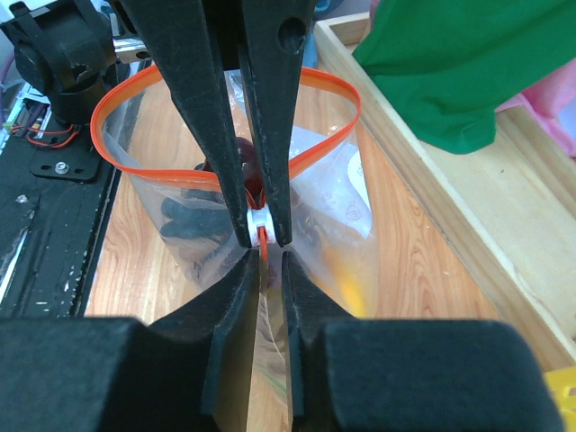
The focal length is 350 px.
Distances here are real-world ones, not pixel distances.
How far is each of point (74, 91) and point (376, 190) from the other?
37.7 centimetres

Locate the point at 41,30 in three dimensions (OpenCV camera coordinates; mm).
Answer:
(-214, -161, 304)

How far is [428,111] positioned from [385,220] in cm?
21.0

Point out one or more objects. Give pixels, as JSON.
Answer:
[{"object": "bag", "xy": [351, 207]}, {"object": "red-orange zipper", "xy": [96, 126]}]

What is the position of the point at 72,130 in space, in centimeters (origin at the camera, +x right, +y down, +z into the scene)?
(-25.5, -10.0, 41.5)

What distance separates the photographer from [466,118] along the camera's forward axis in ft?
1.751

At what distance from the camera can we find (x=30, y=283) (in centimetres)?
34.4

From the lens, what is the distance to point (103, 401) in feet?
0.098

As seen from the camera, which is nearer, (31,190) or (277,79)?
(277,79)

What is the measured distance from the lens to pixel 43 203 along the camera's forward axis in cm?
37.9

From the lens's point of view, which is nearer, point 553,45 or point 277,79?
point 277,79

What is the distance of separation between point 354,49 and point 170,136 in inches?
11.70

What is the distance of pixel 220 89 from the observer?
4.02 inches

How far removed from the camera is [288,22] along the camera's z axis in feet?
0.304

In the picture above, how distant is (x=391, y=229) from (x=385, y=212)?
0.025 meters

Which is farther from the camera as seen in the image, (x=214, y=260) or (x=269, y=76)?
(x=214, y=260)

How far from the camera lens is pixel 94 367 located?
0.031 metres

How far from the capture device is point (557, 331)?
1.228 ft
